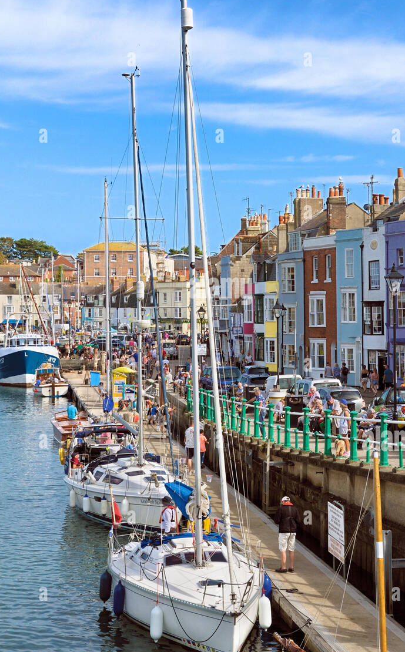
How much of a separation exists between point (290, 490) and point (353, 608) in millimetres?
8700

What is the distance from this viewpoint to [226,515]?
1608 cm

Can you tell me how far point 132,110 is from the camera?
31974mm

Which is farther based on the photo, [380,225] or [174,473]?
[380,225]

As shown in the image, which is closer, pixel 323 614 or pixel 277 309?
pixel 323 614

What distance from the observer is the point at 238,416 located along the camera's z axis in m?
30.5

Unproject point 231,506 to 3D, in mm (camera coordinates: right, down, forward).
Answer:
(893, 5576, 25396)

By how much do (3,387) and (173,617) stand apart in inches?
2542

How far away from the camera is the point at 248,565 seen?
55.0ft

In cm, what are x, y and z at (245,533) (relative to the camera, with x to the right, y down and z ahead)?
(113, 535, 2120)

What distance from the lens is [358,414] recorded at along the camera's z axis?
1096 inches

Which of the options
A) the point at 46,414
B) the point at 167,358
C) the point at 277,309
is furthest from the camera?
the point at 167,358

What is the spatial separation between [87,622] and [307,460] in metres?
7.67

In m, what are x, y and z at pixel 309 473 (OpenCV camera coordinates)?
(3.03, 4.18, 23.16)

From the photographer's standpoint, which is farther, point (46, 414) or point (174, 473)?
point (46, 414)

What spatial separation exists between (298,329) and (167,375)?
31.2 feet

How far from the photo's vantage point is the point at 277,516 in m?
18.5

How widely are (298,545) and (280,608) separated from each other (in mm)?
4663

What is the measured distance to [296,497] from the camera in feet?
79.7

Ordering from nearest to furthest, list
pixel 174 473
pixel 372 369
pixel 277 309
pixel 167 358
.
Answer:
pixel 174 473 → pixel 277 309 → pixel 372 369 → pixel 167 358

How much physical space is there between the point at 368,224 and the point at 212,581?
1545 inches

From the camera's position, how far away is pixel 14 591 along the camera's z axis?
826 inches

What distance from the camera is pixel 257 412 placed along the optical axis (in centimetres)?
2842
